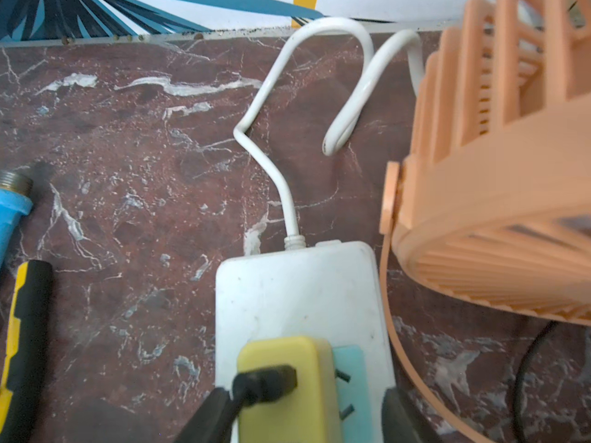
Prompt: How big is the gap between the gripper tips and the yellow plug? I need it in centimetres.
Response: 1.1

